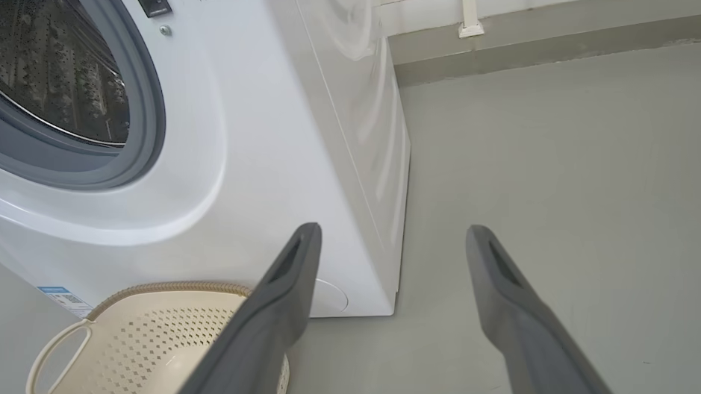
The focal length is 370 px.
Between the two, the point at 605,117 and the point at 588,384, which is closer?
the point at 588,384

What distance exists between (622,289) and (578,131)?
36.2cm

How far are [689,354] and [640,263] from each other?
0.12m

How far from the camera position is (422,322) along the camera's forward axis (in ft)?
1.66

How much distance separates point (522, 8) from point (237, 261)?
3.558 feet

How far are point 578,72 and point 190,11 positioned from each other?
0.91m

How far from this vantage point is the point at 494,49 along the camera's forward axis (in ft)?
3.03

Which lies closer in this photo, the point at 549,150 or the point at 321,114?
the point at 321,114

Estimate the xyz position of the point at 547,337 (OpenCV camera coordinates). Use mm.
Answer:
(37, 27, 69)

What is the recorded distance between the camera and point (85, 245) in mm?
499

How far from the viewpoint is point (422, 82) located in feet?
3.33

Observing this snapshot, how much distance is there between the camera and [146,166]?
1.336ft

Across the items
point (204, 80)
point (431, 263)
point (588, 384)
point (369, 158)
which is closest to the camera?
point (588, 384)

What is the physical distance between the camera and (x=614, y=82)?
30.40 inches

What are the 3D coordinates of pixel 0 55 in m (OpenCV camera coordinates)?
(-0.428, -0.173, 0.459)

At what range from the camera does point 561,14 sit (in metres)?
0.96

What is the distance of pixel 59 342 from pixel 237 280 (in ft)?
0.76

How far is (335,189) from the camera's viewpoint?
0.36 meters

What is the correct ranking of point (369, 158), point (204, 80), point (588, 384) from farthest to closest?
point (369, 158), point (204, 80), point (588, 384)

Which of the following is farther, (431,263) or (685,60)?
(685,60)

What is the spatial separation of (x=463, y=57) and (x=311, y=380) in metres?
0.84

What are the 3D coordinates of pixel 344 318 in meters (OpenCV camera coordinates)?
(-0.007, 0.176, 0.551)

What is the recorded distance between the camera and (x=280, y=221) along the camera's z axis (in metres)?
0.40
